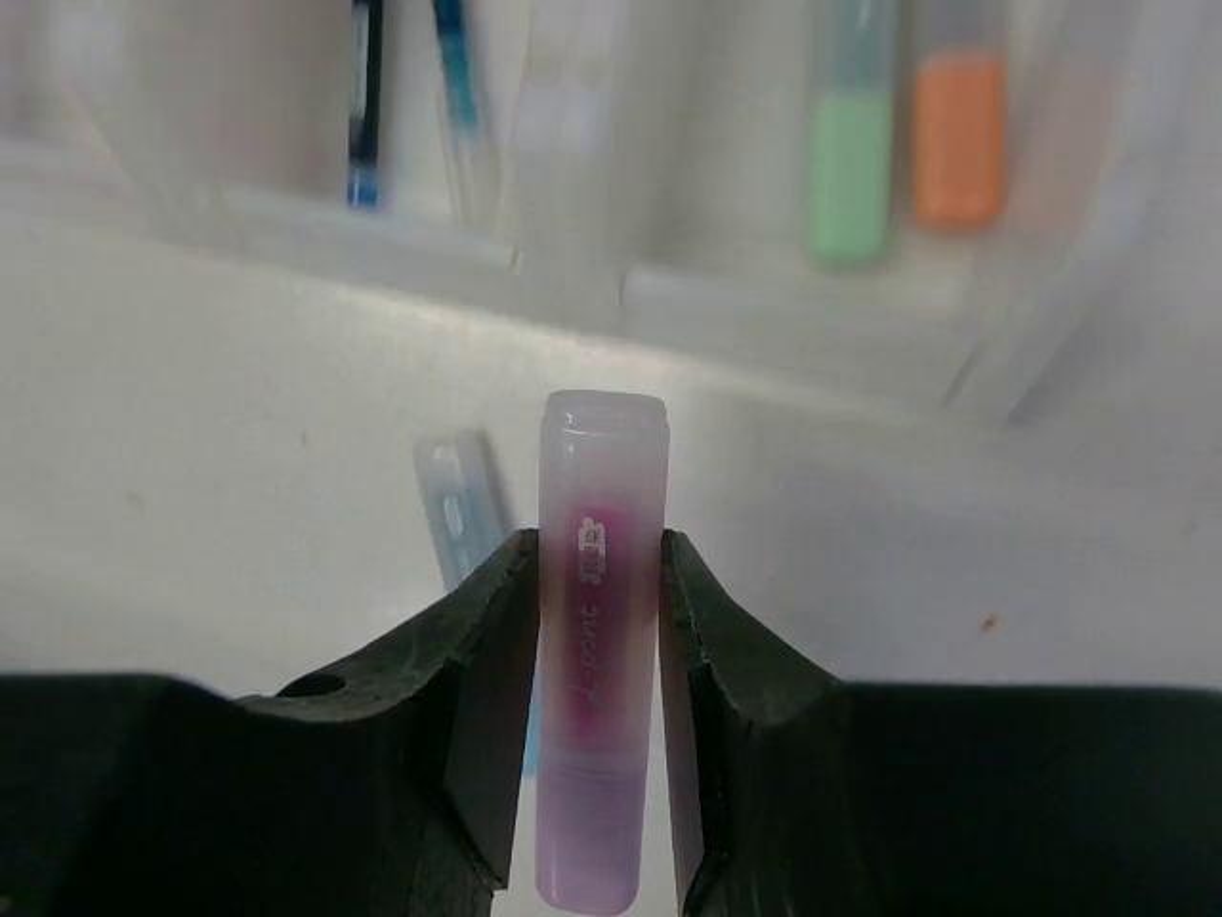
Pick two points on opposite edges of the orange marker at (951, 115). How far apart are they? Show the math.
Actual span ~ 2.5 cm
Opposite edges: (913, 115), (1007, 115)
Span in the image = 1007 - 913 = 94 px
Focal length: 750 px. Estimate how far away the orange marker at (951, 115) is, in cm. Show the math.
Depth = focal length * actual span / span in the image = 750 * 2.5 / 94 = 19.9 cm
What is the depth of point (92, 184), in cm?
22.9
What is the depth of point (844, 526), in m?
0.238
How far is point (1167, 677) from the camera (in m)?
0.225
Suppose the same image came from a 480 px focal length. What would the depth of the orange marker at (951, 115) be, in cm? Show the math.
Depth = focal length * actual span / span in the image = 480 * 2.5 / 94 = 12.8 cm
